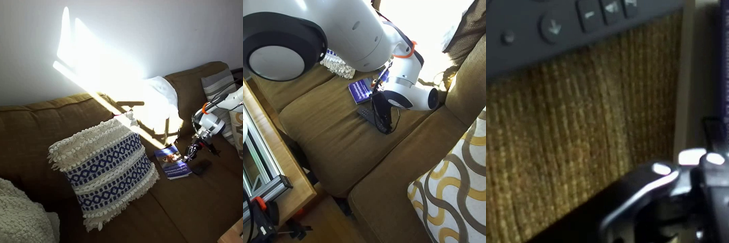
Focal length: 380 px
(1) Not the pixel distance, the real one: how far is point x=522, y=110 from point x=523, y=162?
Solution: 1.8 cm
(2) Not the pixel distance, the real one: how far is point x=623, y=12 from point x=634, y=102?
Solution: 4.9 cm
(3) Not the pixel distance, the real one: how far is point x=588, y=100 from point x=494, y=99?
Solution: 3.6 cm
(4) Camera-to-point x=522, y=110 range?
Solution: 13.4 cm
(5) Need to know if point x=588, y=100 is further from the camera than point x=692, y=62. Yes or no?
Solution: no
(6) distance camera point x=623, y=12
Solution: 13.1 cm
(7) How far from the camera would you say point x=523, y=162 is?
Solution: 13.6 cm
